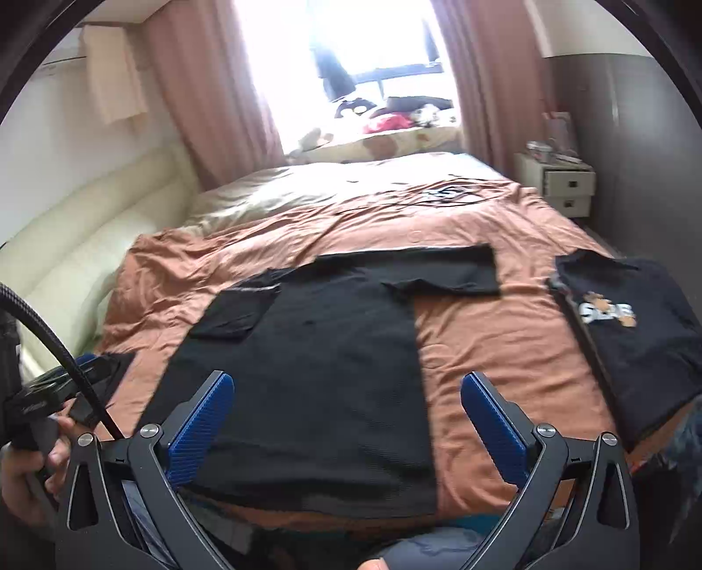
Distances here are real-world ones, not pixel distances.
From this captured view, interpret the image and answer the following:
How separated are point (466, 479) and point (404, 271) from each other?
0.48 meters

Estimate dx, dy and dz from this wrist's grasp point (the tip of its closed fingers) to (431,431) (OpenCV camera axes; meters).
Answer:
(0.116, 0.149, 0.214)

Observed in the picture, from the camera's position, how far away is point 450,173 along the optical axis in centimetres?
114.4

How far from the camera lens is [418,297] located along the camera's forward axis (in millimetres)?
577

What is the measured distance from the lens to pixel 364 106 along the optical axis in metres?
1.95

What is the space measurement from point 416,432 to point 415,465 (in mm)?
51

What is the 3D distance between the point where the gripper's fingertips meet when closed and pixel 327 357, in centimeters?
39.5

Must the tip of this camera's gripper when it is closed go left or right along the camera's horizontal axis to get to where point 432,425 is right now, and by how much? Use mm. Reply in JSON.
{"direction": "right", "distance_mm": 119}

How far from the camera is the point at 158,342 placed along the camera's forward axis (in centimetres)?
67.5

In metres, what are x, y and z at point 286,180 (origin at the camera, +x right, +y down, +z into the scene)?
(-0.351, -0.675, 1.459)

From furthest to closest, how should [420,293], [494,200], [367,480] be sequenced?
[494,200]
[420,293]
[367,480]

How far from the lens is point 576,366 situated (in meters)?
0.34

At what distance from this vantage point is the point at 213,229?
1.25 metres

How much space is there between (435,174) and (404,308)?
0.92 meters

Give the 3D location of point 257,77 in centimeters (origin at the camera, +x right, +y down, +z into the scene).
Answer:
(-58.6, -143.1, 130.0)

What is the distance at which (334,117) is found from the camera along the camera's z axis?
6.583 feet

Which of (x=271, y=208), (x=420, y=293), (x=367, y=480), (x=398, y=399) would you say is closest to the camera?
(x=367, y=480)

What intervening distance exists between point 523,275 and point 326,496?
573mm

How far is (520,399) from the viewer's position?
0.33 m

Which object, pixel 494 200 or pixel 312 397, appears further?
pixel 494 200

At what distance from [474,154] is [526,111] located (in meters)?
0.53

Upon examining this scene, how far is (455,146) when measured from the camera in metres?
1.56

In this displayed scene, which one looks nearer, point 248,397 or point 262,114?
point 248,397

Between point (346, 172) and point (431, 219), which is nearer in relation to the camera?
point (431, 219)

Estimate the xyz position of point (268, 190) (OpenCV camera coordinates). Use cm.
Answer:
(-43.5, -59.8, 140.5)

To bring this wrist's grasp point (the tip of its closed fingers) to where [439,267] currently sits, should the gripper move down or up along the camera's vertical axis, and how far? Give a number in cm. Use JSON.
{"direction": "up", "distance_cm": 11.0}

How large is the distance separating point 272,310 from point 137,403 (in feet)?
1.43
